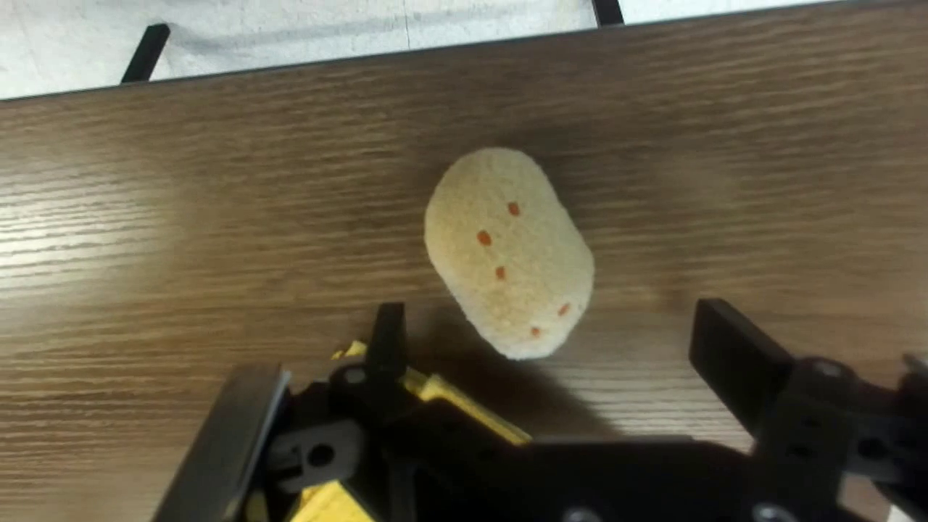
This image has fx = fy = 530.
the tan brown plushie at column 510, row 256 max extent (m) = 0.06
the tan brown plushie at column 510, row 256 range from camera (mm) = 138
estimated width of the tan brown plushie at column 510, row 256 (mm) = 39
